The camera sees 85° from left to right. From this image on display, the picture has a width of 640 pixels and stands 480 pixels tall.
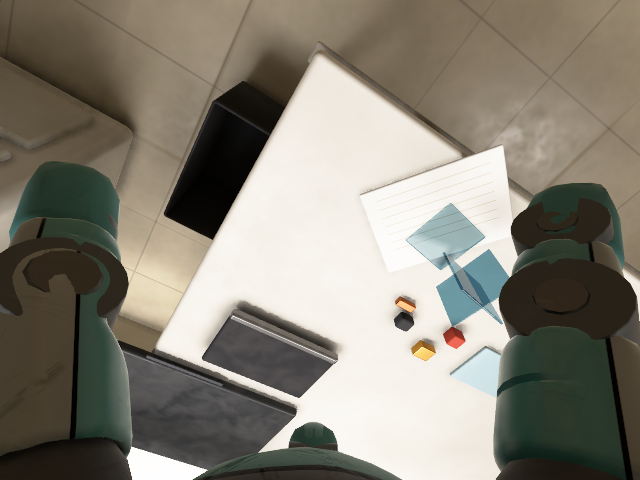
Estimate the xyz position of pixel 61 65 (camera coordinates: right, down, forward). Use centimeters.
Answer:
(-83.1, -56.1, 112.8)

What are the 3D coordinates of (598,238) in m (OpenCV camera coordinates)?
(0.062, 0.000, 0.078)

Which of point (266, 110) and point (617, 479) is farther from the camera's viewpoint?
point (266, 110)

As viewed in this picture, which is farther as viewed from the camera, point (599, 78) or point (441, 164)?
point (599, 78)

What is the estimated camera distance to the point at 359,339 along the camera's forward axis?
66.5 centimetres

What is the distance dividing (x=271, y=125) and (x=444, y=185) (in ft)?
1.95

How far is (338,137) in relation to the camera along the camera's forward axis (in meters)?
0.47

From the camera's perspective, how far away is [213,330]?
66.0 cm

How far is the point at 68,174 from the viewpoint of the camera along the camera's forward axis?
0.298 ft

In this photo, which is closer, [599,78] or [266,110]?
[266,110]

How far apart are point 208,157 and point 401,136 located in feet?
3.17

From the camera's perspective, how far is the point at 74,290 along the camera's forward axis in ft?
0.22

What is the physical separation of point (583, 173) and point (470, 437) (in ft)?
3.41

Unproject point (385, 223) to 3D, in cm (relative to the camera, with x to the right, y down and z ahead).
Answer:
(9.8, -2.5, 52.7)

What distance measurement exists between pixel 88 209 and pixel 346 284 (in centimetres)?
52.7

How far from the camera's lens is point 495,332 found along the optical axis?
2.128 ft

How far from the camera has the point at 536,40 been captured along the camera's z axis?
1066 millimetres

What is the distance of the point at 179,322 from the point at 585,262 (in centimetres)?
67.5

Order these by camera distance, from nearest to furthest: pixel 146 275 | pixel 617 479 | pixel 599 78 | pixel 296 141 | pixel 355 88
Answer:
1. pixel 617 479
2. pixel 355 88
3. pixel 296 141
4. pixel 599 78
5. pixel 146 275

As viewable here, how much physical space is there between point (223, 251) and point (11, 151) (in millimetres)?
678

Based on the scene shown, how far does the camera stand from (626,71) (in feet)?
3.63

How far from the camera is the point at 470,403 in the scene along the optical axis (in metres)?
0.76

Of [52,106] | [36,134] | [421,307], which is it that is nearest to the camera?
[421,307]
